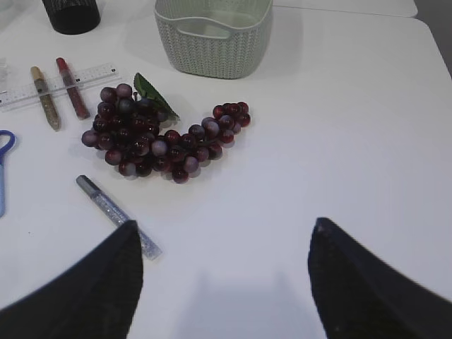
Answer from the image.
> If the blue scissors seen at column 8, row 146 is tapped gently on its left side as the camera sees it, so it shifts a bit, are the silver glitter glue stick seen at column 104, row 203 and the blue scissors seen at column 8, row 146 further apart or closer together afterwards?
closer together
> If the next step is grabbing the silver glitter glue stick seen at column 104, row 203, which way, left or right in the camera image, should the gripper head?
left
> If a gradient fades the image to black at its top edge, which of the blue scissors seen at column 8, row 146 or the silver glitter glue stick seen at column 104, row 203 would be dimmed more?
the blue scissors
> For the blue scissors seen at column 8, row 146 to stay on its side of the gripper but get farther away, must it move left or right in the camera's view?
left
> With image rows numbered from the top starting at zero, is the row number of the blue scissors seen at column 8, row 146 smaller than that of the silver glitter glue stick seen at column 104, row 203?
yes
